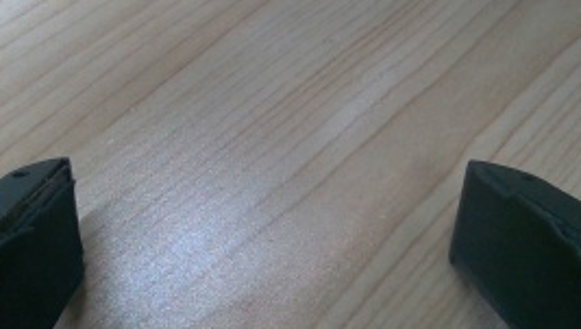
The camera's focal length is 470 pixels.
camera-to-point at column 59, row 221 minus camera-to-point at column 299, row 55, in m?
approx. -0.051 meters
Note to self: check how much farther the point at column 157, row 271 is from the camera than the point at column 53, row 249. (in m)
approx. 0.021 meters
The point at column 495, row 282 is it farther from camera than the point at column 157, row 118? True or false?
false
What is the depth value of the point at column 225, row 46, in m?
approx. 0.128 meters
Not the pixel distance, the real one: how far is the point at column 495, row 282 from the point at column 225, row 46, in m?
approx. 0.085 meters
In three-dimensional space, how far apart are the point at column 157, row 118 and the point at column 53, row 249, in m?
approx. 0.047 meters
